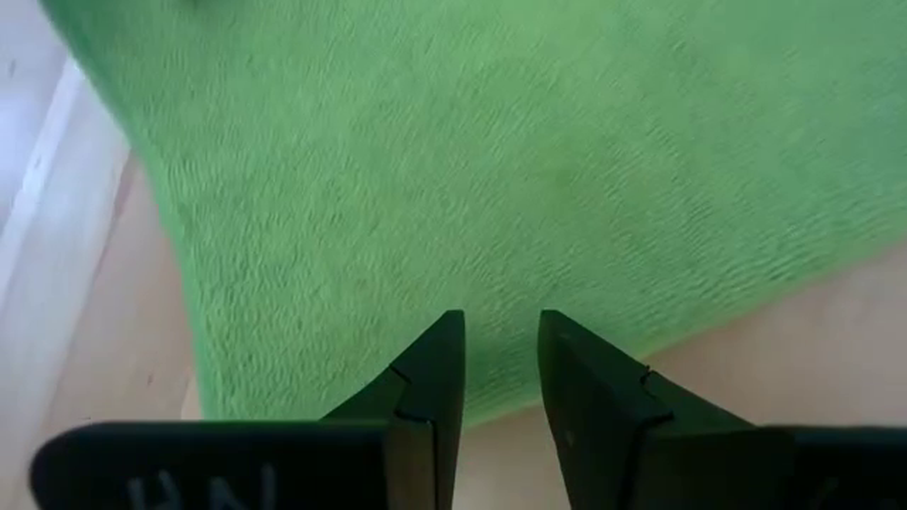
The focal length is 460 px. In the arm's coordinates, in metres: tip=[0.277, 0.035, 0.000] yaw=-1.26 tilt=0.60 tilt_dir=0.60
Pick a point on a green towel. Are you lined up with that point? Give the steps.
Green towel: pixel (496, 170)
Spot straight below the gripper: (504, 341)
Error right in the picture ~ -0.001 m
Error up in the picture ~ 0.046 m
Picture right, in the arm's axes = (cos(yaw), sin(yaw)) = (cos(-1.26), sin(-1.26)) = (0.306, -0.952)
Picture up, in the arm's axes = (-sin(yaw), cos(yaw)) = (0.952, 0.306)
Move = error right * picture right + error up * picture up = -0.001 * (0.306, -0.952) + 0.046 * (0.952, 0.306) = (0.043, 0.015) m
New position = tip + move = (0.277, 0.035) + (0.043, 0.015) = (0.320, 0.050) m
Length of the move = sqrt(0.043**2 + 0.015**2) = 0.046 m
Lined up (within 0.02 m)? 0.046 >= 0.02, so no
